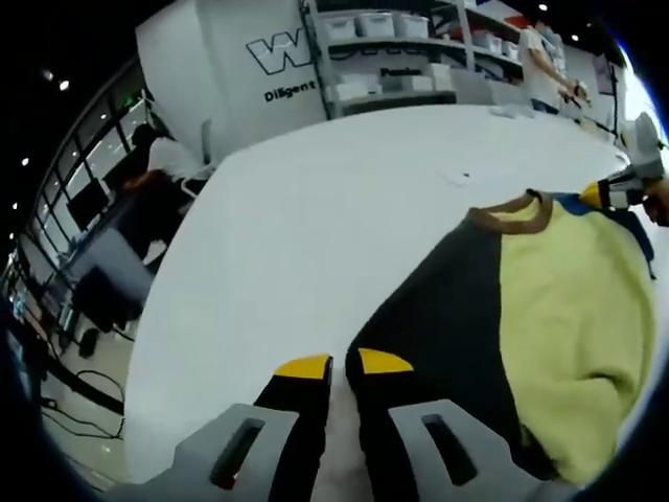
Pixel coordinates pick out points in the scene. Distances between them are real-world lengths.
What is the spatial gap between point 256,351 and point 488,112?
1.006 m

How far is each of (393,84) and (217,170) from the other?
7.731ft

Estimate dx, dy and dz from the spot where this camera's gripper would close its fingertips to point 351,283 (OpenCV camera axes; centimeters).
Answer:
(1.3, -2.3, 5.7)

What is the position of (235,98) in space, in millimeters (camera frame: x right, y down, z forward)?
(-1040, -1527, 1673)

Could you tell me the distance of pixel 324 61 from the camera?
124.6 cm

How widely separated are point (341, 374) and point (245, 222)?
0.806 ft

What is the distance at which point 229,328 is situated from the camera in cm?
17.0

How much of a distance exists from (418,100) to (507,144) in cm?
229.8

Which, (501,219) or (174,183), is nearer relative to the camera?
(501,219)

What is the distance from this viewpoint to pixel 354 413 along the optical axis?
0.352 ft

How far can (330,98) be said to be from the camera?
1708 millimetres

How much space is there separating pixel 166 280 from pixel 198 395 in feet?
0.617

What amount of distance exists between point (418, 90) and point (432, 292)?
2248 mm

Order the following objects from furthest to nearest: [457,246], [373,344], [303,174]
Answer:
[303,174]
[457,246]
[373,344]

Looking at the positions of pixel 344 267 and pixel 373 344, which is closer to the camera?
pixel 373 344

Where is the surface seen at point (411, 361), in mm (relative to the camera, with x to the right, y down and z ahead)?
(44, 68, 119)

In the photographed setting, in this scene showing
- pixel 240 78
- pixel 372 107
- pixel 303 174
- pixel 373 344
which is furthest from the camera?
pixel 372 107

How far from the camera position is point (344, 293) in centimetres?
17.6

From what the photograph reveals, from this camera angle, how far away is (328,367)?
9.2 centimetres

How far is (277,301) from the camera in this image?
183mm

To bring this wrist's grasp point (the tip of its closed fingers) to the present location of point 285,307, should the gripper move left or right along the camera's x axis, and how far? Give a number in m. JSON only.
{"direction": "left", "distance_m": 0.041}

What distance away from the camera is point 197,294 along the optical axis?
209 millimetres

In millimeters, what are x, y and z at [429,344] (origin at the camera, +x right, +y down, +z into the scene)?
(57, 60, 124)

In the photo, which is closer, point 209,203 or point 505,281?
point 505,281

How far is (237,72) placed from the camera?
1.499m

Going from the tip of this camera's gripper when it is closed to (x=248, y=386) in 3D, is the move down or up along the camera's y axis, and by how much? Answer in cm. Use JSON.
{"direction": "down", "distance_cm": 4.9}

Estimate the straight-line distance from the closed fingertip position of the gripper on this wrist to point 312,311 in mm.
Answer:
49
